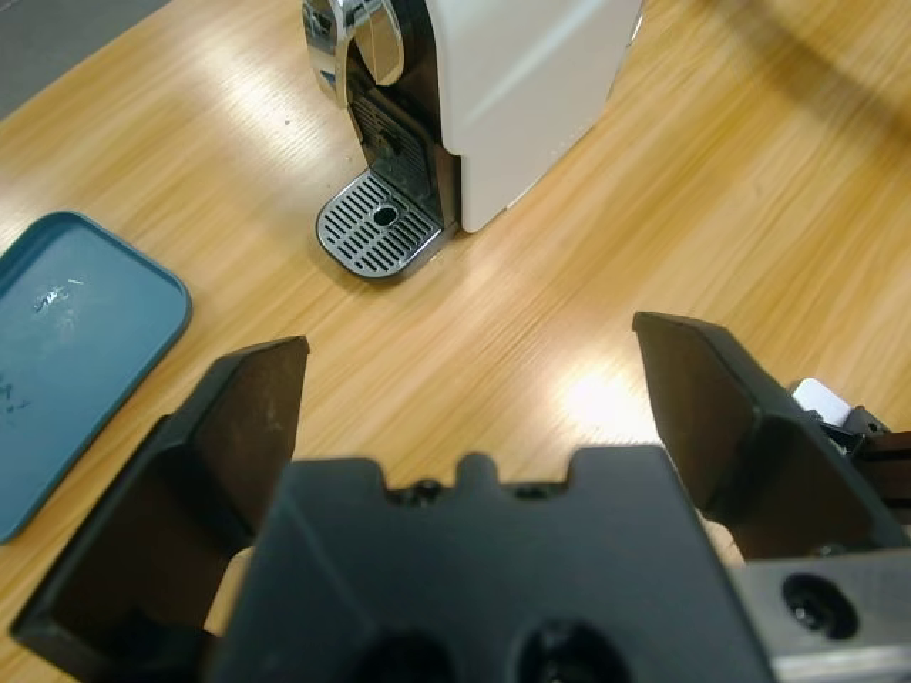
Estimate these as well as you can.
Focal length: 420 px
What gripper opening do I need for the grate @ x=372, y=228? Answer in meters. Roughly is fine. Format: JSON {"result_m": 0.08}
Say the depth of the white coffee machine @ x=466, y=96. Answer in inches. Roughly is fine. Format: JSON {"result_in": 9}
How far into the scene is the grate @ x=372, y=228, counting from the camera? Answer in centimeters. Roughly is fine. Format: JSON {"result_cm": 33}
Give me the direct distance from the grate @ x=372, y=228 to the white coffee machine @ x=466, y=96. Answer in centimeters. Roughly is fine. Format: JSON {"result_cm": 13}
